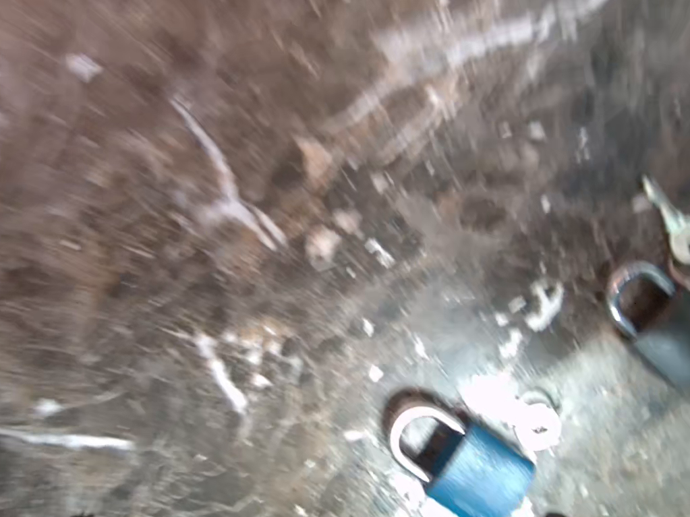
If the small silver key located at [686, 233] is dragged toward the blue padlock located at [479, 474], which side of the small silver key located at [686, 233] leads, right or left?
left

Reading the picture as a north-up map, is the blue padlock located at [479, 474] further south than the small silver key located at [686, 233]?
yes

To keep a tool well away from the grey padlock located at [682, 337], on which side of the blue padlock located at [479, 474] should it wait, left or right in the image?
left

